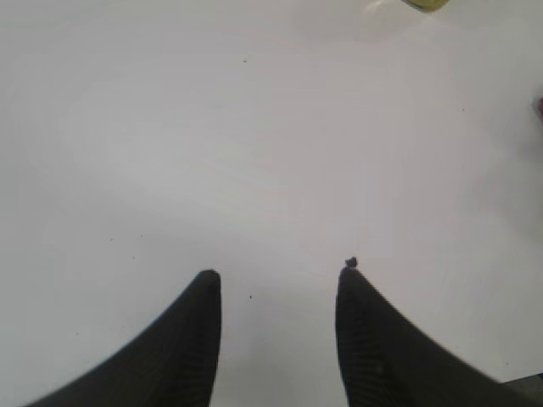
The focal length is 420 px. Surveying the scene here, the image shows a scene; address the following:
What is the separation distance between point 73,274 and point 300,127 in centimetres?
20.5

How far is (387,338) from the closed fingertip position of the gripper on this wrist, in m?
0.043

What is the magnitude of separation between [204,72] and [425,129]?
190mm

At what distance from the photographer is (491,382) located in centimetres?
6.8

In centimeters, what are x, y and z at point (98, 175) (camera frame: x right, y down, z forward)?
(-13.0, -1.1, 31.5)

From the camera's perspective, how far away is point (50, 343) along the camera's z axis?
30.1 cm

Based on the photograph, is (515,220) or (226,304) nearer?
(226,304)

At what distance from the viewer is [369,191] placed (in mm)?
345

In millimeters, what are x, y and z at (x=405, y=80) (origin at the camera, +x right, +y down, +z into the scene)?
(114, -93, 357)

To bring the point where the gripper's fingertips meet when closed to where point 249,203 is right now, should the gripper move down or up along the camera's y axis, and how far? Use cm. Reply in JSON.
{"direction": "up", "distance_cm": 2.5}

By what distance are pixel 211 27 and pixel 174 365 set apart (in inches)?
12.15

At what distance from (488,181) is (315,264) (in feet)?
0.550

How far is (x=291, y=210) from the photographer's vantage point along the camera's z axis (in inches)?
13.17

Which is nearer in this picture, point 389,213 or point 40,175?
point 40,175

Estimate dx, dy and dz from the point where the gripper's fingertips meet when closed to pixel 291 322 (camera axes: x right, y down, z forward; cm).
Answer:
(1.2, 6.9, 20.8)

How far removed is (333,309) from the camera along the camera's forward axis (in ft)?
1.095

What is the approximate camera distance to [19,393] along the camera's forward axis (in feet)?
0.969

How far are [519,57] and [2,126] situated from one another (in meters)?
0.428

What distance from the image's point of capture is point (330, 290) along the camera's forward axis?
0.334 meters

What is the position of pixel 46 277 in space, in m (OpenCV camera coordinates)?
(-0.163, 0.064, 0.304)

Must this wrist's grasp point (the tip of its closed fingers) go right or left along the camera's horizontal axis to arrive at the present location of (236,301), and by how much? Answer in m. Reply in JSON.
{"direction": "left", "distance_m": 0.030}

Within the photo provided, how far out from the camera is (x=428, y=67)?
14.21 inches

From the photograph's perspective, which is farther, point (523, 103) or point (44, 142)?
point (523, 103)

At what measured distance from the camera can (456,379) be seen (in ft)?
0.224

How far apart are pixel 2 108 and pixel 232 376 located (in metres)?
0.261
